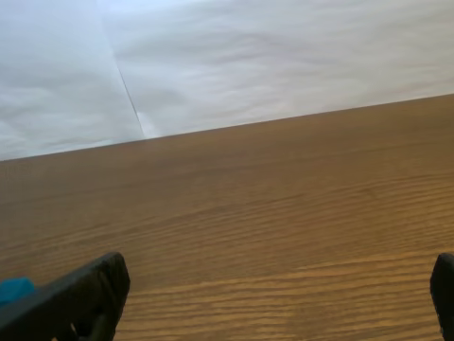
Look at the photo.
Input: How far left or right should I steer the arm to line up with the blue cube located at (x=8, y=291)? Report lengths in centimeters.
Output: 26.4 cm left
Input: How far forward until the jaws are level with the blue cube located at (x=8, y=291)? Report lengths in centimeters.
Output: 13.3 cm
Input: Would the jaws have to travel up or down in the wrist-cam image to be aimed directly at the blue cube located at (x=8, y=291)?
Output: Down
